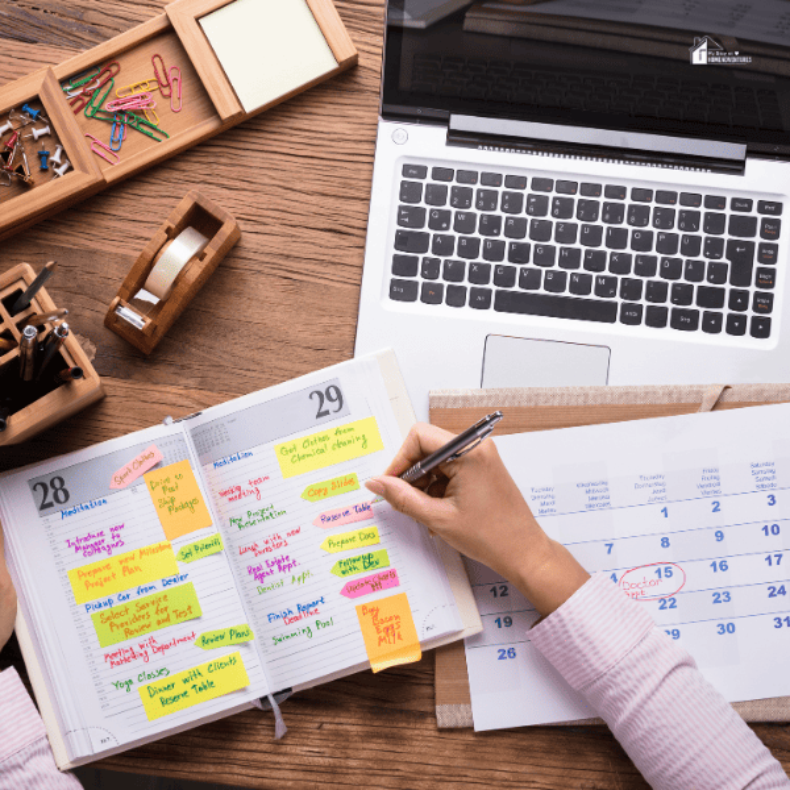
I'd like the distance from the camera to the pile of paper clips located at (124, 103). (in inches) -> 31.7in
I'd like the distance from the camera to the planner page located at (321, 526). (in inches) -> 30.8in
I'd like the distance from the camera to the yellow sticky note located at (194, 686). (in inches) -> 30.3in
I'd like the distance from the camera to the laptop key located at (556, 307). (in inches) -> 31.8in
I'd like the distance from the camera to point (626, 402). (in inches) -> 31.5in
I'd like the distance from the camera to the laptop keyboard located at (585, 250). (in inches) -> 32.0in
